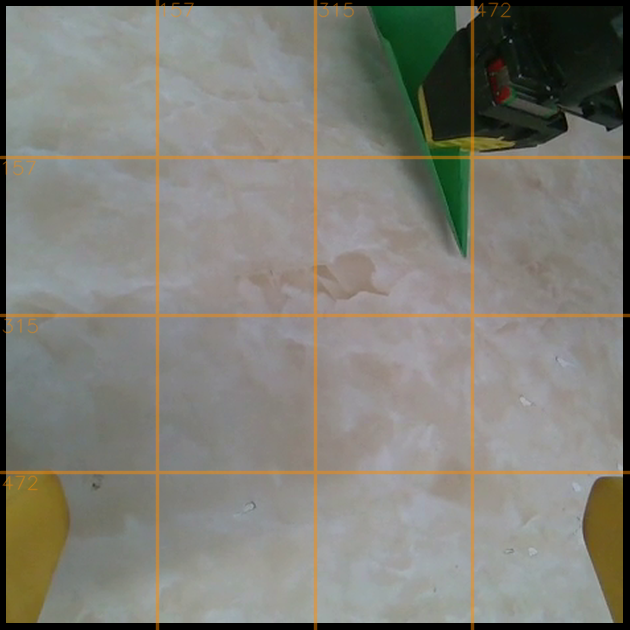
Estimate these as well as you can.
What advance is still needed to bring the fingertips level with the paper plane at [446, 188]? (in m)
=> 0.255 meters
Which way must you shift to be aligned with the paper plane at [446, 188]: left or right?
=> right
